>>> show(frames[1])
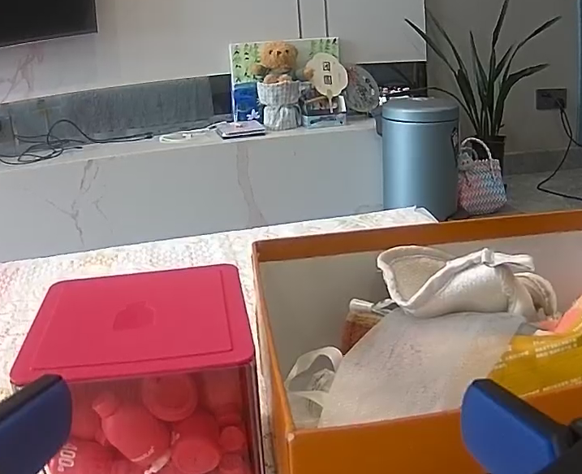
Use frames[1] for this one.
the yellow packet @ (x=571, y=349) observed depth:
28.1 cm
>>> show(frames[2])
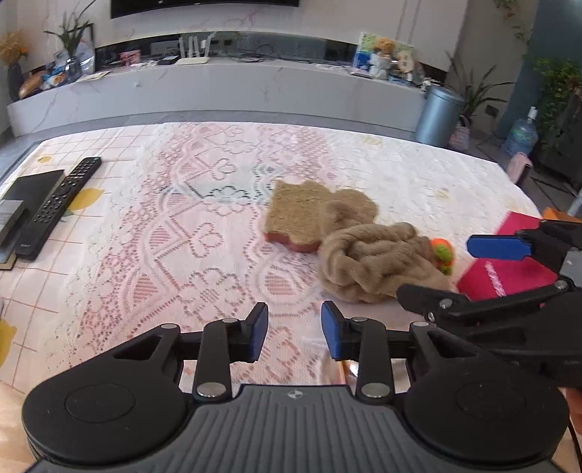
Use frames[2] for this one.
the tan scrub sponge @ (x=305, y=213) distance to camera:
28.5 cm
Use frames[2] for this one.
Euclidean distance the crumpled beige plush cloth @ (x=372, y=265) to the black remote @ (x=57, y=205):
39.9 cm
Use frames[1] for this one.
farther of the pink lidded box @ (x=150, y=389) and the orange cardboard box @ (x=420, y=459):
The pink lidded box
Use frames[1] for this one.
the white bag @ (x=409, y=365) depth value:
30.8 cm
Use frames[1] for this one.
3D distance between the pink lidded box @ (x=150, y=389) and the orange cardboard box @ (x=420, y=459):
12.8 cm
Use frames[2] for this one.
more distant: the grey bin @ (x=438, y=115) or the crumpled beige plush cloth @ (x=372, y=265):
The grey bin
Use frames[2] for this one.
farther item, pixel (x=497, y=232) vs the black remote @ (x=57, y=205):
The black remote @ (x=57, y=205)
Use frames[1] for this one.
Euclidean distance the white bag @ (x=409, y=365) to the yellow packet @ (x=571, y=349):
8.5 cm
